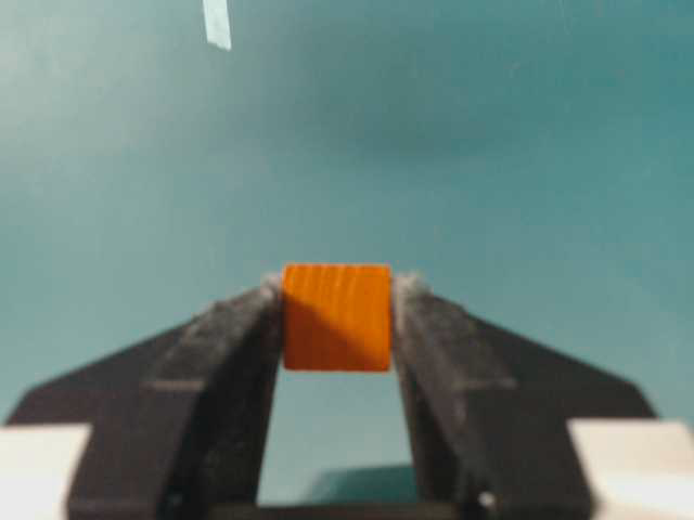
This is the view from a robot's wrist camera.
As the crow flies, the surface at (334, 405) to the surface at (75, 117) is 19 cm.
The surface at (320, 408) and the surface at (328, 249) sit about 7 cm from each other.
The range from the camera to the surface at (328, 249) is 33 cm.
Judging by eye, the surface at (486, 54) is 33 cm from the camera.
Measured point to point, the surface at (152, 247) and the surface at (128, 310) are 3 cm apart.
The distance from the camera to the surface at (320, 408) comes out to 33 cm.
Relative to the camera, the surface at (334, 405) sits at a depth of 33 cm.
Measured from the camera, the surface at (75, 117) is 34 cm away.
